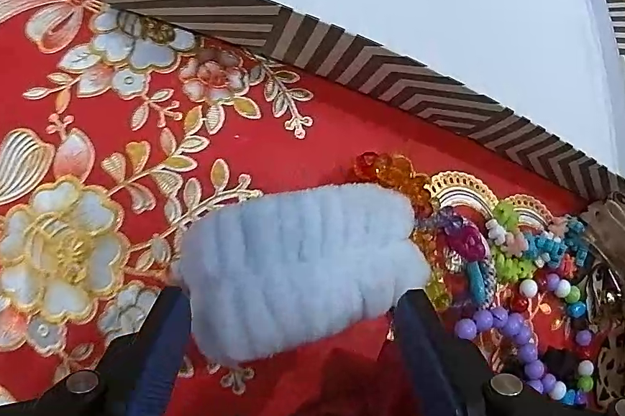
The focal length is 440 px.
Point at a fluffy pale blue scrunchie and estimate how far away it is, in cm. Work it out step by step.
Position in the image: (297, 273)
Opposite edges: (279, 193), (322, 338)
Apparent size = sqrt((322 - 279)**2 + (338 - 193)**2) = 151 px
Actual size ~ 4.7 cm
Distance from the camera = focal length * actual size / apparent size = 440 * 4.7 / 151 = 13.7 cm
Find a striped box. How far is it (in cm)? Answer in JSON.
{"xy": [224, 8], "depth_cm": 16.0}
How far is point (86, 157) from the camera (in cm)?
15.7
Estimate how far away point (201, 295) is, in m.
0.128
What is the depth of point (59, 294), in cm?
14.2
